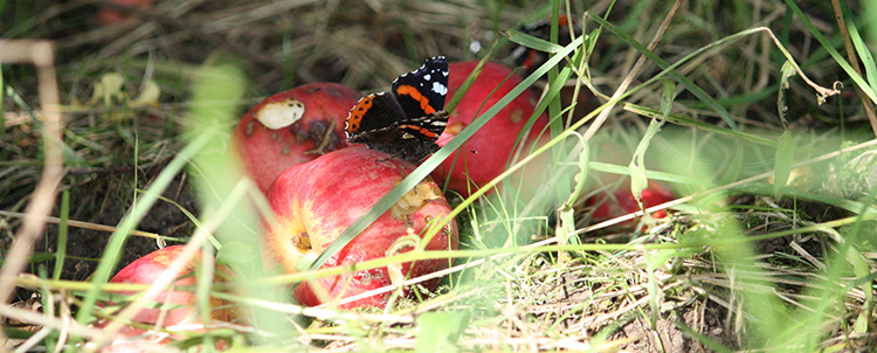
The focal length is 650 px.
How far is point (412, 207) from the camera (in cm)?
22.9
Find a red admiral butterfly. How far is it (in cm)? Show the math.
Location: (404, 113)
Endpoints: (353, 143), (448, 73)
Span in the image = √((448 − 353)² + (143 − 73)²) = 118 px
Actual span ≈ 4.3 cm
Distance = focal length × actual span ÷ span in the image = 650 × 4.3 ÷ 118 = 23.7 cm
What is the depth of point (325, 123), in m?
0.272
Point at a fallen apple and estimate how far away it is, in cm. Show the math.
Location: (338, 207)
Endpoints: (268, 223), (455, 226)
Span in the image = √((455 − 268)² + (226 − 223)²) = 187 px
Actual span ≈ 6.6 cm
Distance = focal length × actual span ÷ span in the image = 650 × 6.6 ÷ 187 = 22.9 cm
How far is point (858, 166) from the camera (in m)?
0.246
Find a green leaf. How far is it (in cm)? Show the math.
Location: (644, 143)
Endpoints: (643, 217), (669, 80)
Span in the image = √((669 − 643)² + (217 − 80)²) = 139 px
Actual span ≈ 4.4 cm
Distance = focal length × actual span ÷ span in the image = 650 × 4.4 ÷ 139 = 20.6 cm
